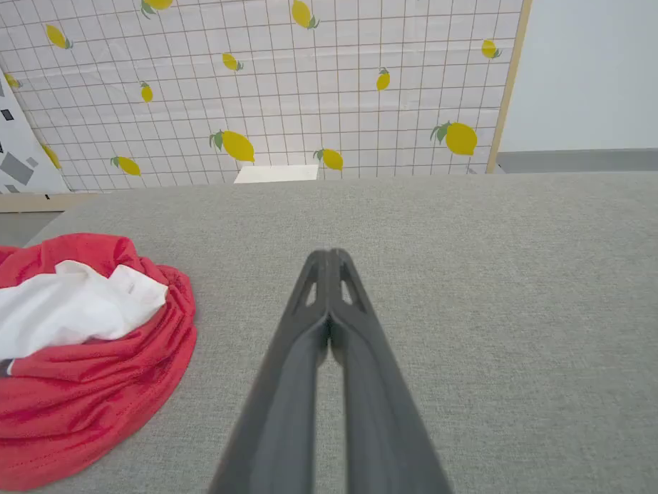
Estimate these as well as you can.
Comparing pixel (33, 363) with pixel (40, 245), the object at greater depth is pixel (40, 245).
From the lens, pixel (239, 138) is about 91 centimeters away.
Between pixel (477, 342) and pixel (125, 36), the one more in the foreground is pixel (477, 342).
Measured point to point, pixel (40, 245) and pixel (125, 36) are 75 centimeters apart.
